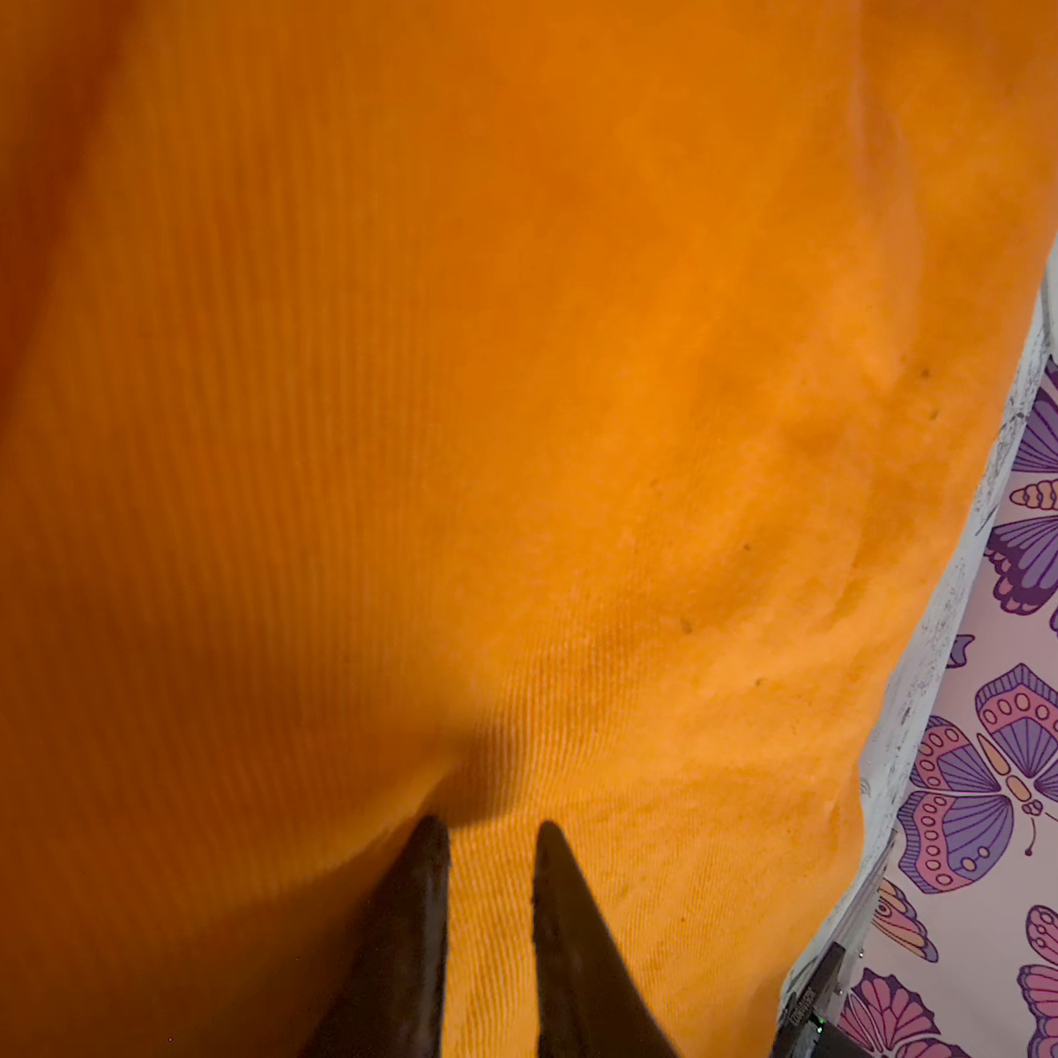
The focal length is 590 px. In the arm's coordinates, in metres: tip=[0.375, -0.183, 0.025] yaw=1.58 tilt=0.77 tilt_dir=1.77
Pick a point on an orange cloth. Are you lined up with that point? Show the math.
Orange cloth: pixel (440, 376)
Spot straight below the gripper: (474, 837)
Error right in the image ~ -0.009 m
Error up in the image ~ 0.072 m
Image right, in the arm's axes = (cos(yaw), sin(yaw)) = (cos(1.58), sin(1.58)) = (-0.009, 1.000)
Image up, in the arm's axes = (-sin(yaw), cos(yaw)) = (-1.000, -0.009)
Move = error right * image right + error up * image up = -0.009 * (-0.009, 1.000) + 0.072 * (-1.000, -0.009) = (-0.072, -0.010) m
Goal = tip + move = (0.375, -0.183) + (-0.072, -0.010) = (0.303, -0.193) m
Distance to move = sqrt((-0.072)**2 + (-0.010)**2) = 0.073 m
Lined up (within 0.02 m)? 0.073 >= 0.02, so no
